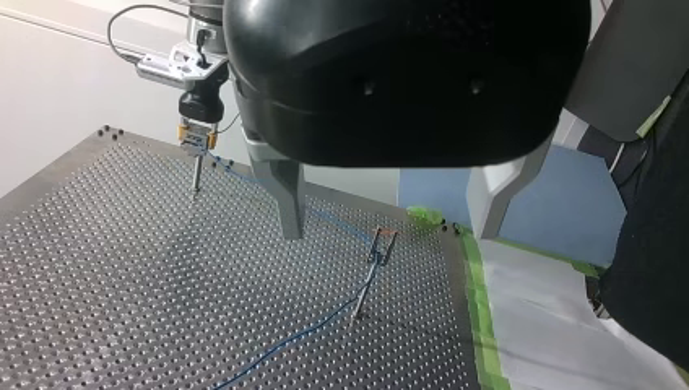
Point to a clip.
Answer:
[369,277]

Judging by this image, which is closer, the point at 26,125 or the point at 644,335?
the point at 644,335

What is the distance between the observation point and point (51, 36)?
4.693ft

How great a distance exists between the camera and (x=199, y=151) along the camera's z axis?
87.8cm

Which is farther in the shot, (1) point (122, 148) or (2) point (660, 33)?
(2) point (660, 33)

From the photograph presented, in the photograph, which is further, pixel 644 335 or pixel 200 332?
pixel 644 335

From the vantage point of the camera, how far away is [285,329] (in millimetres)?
714

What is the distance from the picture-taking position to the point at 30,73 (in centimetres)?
149.3

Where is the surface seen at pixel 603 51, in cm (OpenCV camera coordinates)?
(76.5, -48.1, 149.5)

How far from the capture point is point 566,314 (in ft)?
3.180

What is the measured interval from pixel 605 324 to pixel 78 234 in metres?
0.975

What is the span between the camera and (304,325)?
73.2 centimetres

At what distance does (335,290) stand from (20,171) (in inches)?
55.66

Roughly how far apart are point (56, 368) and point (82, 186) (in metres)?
0.403

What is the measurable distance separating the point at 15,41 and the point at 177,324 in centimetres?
125.9

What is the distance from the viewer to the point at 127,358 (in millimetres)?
602

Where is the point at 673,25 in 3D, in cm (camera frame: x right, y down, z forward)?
(85.8, -49.1, 130.6)

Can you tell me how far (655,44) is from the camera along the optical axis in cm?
135.2
